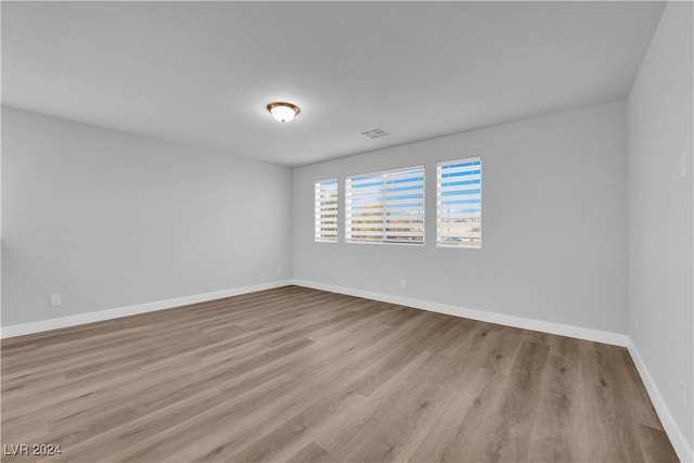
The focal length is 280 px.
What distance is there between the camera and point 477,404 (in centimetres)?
192

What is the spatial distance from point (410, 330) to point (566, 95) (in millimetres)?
2981

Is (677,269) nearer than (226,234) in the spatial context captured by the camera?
Yes

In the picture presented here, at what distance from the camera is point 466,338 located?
3.11 m

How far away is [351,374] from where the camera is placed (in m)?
2.33

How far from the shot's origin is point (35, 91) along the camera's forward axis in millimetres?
2803

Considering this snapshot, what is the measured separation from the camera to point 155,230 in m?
4.29

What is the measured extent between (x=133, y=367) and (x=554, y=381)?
3.48 metres

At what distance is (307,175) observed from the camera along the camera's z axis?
19.6ft

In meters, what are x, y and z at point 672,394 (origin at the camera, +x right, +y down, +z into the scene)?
(1.86, 0.93, 1.62)

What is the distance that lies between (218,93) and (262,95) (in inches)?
17.3

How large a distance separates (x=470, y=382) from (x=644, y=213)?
1.94 meters

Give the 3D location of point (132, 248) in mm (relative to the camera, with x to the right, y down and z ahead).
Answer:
(-3062, 248, 4062)

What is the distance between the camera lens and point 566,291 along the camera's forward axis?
3.20 meters

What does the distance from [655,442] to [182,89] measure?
14.3ft

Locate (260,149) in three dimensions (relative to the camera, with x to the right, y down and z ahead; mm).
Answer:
(-1465, -1400, 4828)

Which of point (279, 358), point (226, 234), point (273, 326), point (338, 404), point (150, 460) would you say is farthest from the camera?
point (226, 234)

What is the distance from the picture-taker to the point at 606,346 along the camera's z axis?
2893mm

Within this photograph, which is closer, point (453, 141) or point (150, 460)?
point (150, 460)

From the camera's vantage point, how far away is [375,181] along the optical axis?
198 inches

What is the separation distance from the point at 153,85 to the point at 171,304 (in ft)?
10.5

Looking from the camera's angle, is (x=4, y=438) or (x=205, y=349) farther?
(x=205, y=349)

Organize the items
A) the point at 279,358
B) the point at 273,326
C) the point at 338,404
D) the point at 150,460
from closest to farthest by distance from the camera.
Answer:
the point at 150,460 < the point at 338,404 < the point at 279,358 < the point at 273,326
